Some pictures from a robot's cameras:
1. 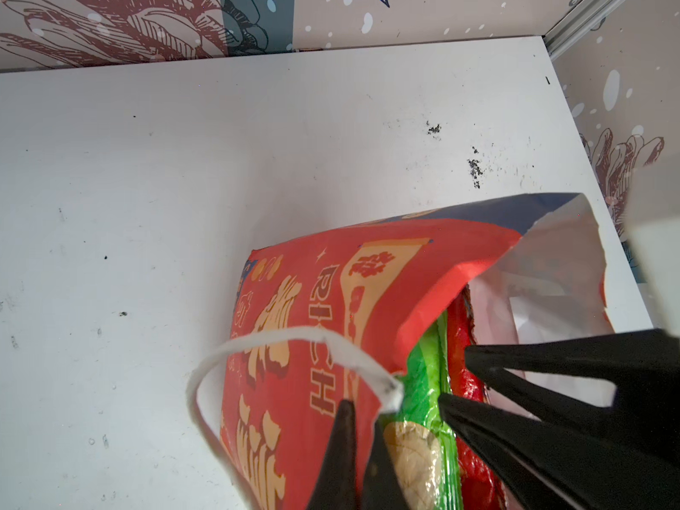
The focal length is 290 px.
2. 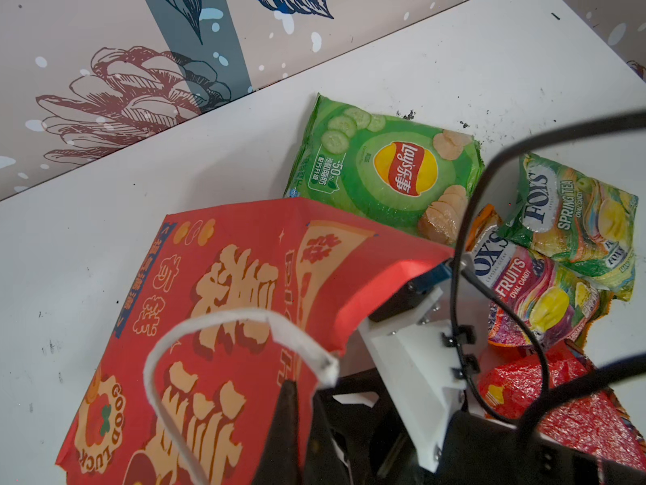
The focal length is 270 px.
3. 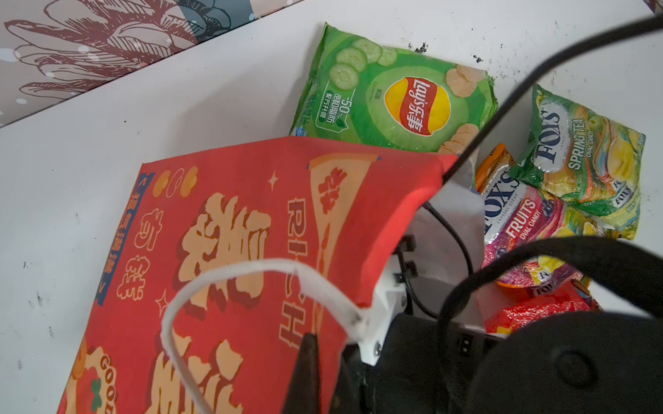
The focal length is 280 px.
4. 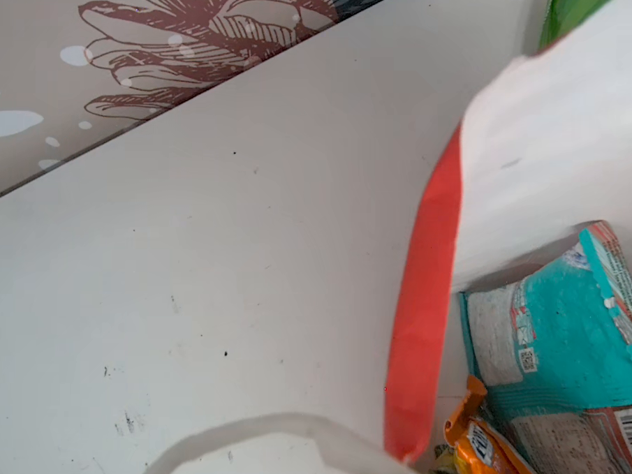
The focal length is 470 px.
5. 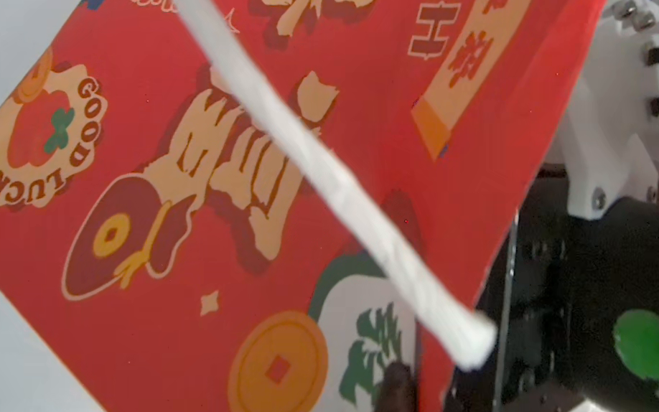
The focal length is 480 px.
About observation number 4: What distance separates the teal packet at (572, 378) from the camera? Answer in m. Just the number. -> 0.177
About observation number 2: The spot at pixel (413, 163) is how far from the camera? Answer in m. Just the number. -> 0.342
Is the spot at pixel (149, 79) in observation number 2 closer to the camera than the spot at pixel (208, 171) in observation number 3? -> No.
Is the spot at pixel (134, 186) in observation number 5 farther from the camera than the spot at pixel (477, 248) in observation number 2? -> No.
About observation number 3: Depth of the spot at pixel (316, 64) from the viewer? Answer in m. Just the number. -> 0.342
